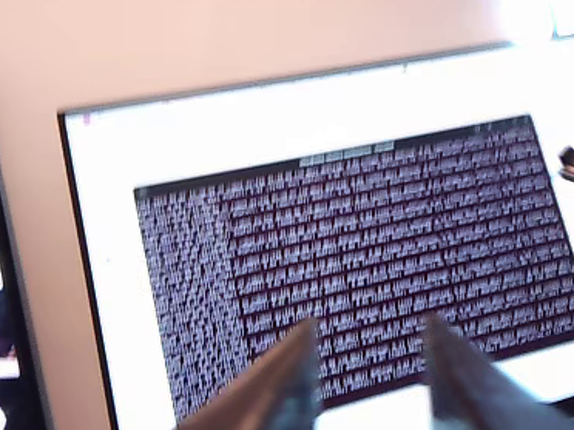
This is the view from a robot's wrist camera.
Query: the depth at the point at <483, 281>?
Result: Approximately 57.9 cm.
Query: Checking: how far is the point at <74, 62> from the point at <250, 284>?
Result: Approximately 31.7 cm.
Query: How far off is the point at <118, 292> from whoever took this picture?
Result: Approximately 55.2 cm.
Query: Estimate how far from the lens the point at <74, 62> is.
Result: Approximately 71.8 cm.
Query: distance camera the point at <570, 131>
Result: Approximately 62.4 cm.
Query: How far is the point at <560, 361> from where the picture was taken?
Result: Approximately 57.2 cm.
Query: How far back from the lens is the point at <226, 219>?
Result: Approximately 57.3 cm.
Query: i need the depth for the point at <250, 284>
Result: Approximately 56.3 cm.
